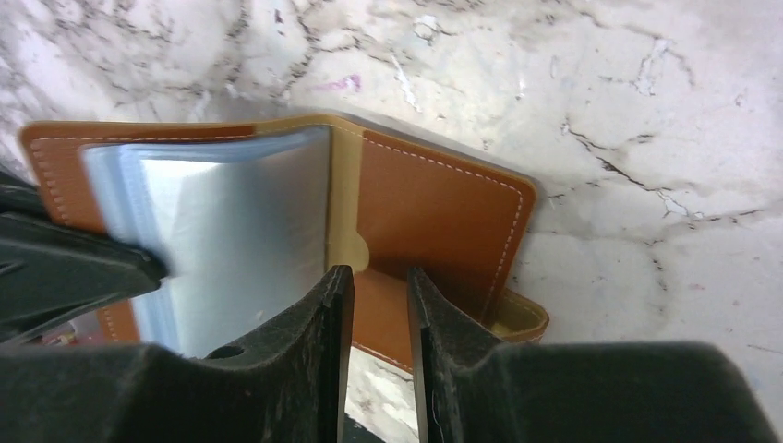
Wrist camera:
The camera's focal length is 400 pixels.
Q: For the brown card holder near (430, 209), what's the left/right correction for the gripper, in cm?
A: Right by 1.7cm.
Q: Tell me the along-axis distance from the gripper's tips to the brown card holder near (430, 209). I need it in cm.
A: 0.7cm.
